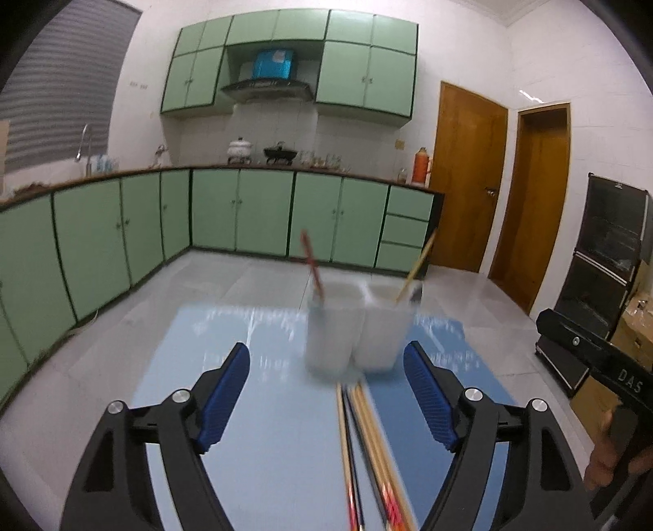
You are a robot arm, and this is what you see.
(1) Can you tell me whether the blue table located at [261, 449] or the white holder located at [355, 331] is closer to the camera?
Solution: the blue table
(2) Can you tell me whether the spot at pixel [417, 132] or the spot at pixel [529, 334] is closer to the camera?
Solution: the spot at pixel [529, 334]
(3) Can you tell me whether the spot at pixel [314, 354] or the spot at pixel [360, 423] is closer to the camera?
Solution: the spot at pixel [360, 423]
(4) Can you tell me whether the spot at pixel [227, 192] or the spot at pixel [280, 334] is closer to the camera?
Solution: the spot at pixel [280, 334]
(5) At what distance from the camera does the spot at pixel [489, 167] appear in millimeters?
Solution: 2081 mm
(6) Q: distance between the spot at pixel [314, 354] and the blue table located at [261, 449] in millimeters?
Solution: 152 mm
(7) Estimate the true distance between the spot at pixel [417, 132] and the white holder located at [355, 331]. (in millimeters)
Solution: 2408 mm
